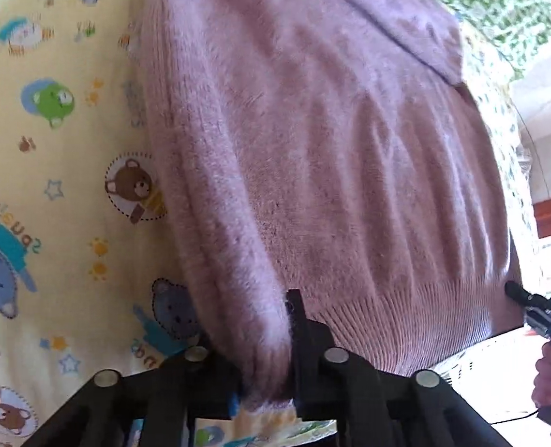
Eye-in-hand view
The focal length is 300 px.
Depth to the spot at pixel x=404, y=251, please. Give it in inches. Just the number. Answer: 7.3
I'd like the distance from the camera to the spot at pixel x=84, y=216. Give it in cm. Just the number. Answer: 9.4
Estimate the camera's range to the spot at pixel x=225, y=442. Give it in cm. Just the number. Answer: 11.2
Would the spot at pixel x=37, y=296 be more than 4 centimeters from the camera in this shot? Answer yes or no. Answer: yes
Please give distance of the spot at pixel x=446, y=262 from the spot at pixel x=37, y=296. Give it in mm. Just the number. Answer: 258
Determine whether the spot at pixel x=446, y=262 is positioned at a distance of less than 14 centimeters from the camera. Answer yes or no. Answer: no
